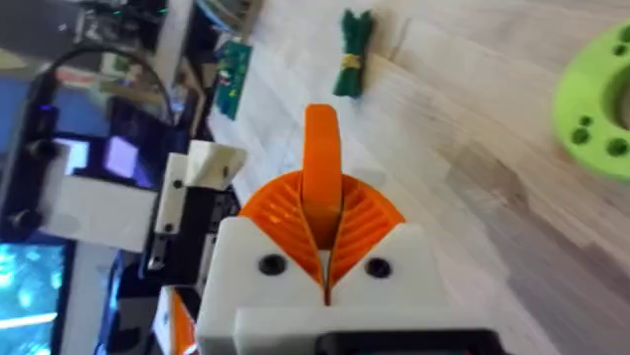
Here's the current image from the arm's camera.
Operator: How far does the camera sit from the point at x=76, y=325? Roughly is fine. Don't use digits.
Robot: two thousand five hundred thirty-eight millimetres
Operator: How far does the camera sit from the point at x=274, y=44? Roughly is fine. Don't use digits.
Robot: six hundred forty-seven millimetres
Operator: How far does the camera sit from the point at x=405, y=89? Roughly is fine. Don't use digits.
Robot: three hundred fifty-five millimetres
